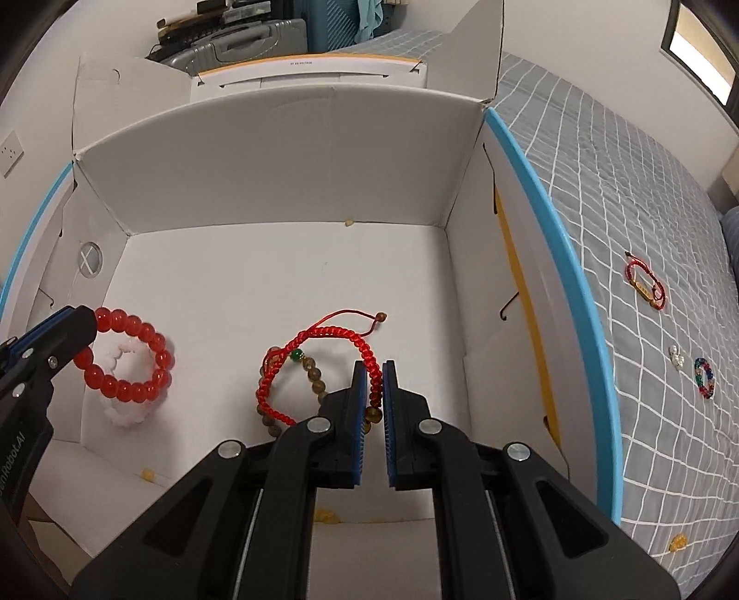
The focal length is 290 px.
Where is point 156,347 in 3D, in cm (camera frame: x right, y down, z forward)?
(-15.2, 3.2, 15.0)

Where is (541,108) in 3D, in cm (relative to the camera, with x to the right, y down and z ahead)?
(42.5, -49.9, 52.2)

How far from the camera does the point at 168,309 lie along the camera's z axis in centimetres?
18.6

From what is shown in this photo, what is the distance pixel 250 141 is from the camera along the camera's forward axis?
0.509 ft

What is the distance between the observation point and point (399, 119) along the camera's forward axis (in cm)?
14.9

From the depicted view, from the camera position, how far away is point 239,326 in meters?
0.185

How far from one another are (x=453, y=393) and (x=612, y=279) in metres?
0.241

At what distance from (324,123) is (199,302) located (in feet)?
0.523

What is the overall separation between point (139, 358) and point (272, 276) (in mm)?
133

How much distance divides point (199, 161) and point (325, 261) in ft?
0.419

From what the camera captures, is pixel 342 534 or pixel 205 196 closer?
pixel 342 534

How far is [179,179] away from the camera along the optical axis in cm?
17.1

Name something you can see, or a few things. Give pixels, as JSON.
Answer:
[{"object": "red braided cord bracelet", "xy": [319, 342]}, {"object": "grey checked bed", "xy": [647, 185]}, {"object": "pale pink bead bracelet", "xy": [125, 416]}, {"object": "multicoloured bead bracelet", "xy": [705, 376]}, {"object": "red bead bracelet", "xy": [134, 360]}, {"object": "gold bar", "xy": [643, 286]}]

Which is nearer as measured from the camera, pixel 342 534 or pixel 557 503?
pixel 557 503

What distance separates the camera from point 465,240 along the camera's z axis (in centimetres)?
19.0

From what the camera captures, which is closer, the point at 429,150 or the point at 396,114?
the point at 396,114

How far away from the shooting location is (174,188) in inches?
6.98

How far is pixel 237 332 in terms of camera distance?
0.183 meters
